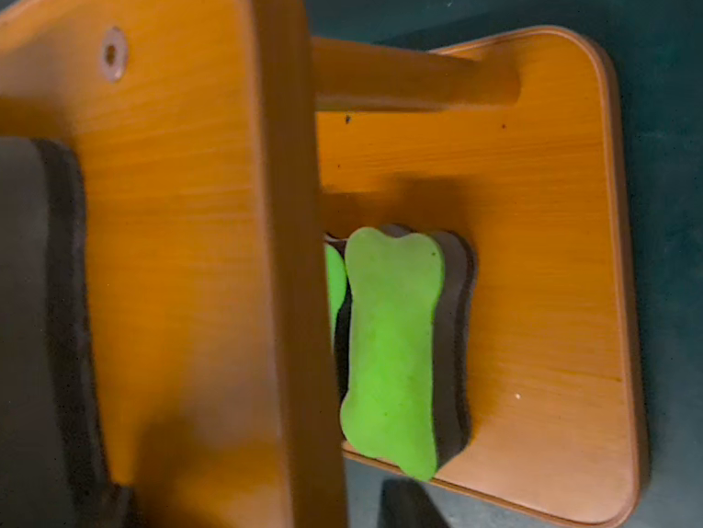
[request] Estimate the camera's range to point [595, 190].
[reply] 19.1 cm
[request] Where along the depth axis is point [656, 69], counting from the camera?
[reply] 18.4 cm
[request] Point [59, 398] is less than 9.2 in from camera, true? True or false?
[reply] true
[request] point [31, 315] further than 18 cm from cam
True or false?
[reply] false
